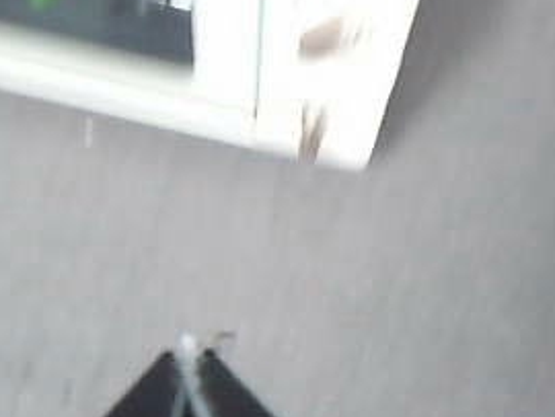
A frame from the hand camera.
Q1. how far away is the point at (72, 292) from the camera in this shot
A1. Roughly 20.1 inches from the viewpoint.

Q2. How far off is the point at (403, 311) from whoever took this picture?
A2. The point at (403, 311) sits about 20.4 inches away.

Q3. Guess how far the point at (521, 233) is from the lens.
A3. Around 21.3 inches.

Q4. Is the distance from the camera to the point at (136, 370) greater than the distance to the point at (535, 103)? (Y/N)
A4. N.

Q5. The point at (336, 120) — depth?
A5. Its depth is about 18.9 inches.

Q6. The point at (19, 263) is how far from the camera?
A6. It's 20.2 inches away.

